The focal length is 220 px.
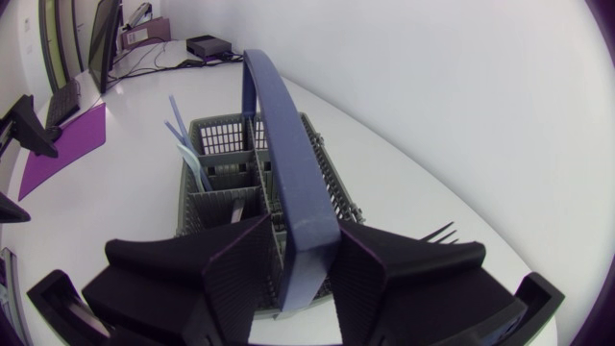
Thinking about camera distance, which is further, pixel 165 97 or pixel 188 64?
pixel 188 64

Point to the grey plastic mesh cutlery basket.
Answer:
(216, 208)

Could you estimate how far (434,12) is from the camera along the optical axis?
27.9 centimetres

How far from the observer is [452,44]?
287 mm

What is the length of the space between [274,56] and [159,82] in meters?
0.39

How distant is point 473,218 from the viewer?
1.109 ft

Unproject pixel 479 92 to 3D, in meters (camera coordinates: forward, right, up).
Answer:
(0.287, 0.334, 0.128)

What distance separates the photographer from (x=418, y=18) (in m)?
0.31

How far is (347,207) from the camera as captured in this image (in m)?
0.19

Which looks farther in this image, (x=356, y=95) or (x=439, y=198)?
(x=356, y=95)

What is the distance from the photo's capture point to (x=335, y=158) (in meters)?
0.41

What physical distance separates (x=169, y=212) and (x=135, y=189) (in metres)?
0.09

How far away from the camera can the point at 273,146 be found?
8.4cm

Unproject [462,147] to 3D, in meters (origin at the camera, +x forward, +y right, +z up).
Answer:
(0.355, 0.335, 0.030)

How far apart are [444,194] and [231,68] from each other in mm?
714

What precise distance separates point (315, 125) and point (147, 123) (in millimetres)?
393

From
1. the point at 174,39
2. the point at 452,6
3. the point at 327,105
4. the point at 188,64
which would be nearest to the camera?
the point at 452,6

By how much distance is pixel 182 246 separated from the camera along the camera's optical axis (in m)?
0.05
